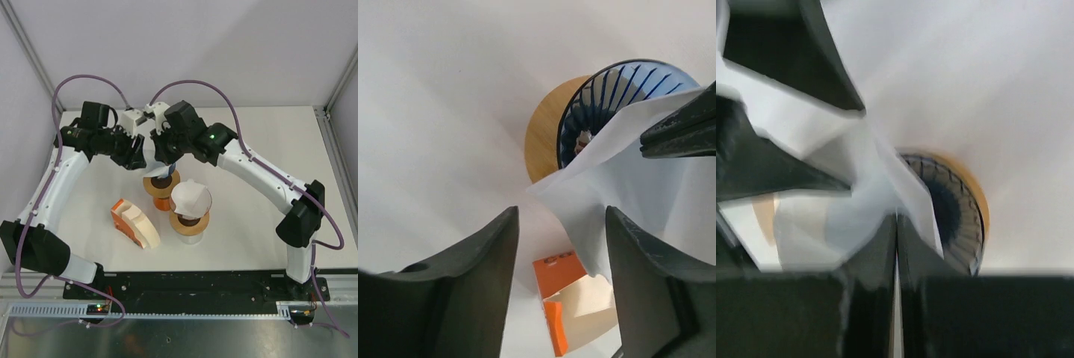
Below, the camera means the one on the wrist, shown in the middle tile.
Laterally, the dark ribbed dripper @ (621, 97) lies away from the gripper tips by 0.037 m to the right.
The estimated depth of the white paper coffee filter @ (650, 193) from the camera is 0.152 m.
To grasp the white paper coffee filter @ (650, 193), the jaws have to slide right.
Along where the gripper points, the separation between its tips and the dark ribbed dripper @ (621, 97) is 0.071 m.
